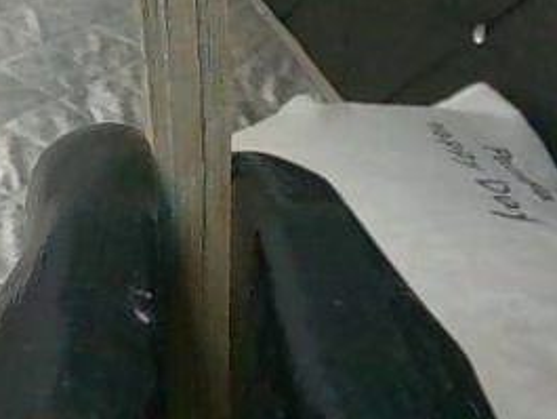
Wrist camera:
Quick one: depth of the surface at <438, 49> in cm?
=> Its depth is about 91.9 cm.
Estimate depth: the surface at <352, 262>. Answer in cm.
=> The surface at <352, 262> sits about 7.5 cm away.
The surface at <427, 148> vs the surface at <129, 228>: how much deeper into the scene is the first in cm?
=> It's 61.1 cm farther away.
Which would the camera see as farther away: the surface at <274, 224> or the surface at <24, 74>?
=> The surface at <24, 74> lies farther out.
Need depth of the surface at <244, 213> from the camera. Answer in cm.
=> 8.3 cm.
